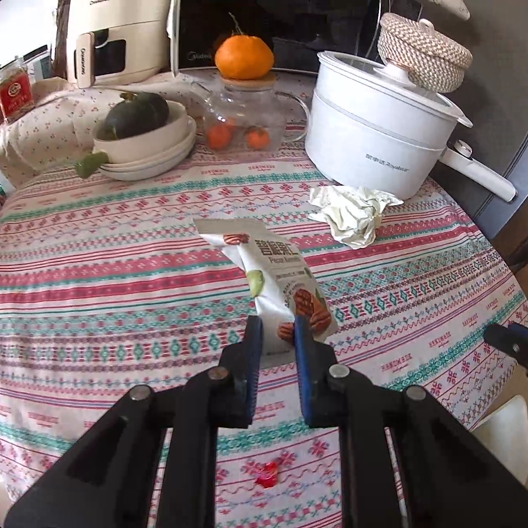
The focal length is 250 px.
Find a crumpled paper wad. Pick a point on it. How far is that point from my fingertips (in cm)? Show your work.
Where the fingertips would meet: at (276, 326), depth: about 13.1 cm
Crumpled paper wad: at (350, 211), depth: about 28.3 cm
Ahead = object depth - fingertip depth = 28.3 - 13.1 = 15.2 cm
Right of the fingertips: about 8.5 cm
Down from the fingertips: about -9.1 cm
Total distance = sqrt(ahead^2 + right^2 + down^2) = sqrt(15.2^2 + 8.5^2 + (-9.1)^2) = 19.6 cm
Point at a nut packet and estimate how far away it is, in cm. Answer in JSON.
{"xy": [275, 277], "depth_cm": 13.2}
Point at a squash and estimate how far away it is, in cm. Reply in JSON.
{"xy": [135, 115], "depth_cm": 26.7}
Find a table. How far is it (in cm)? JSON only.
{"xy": [81, 289], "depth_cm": 21.0}
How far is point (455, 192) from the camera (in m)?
0.50
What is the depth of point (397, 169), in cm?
29.5
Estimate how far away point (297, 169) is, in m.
0.37
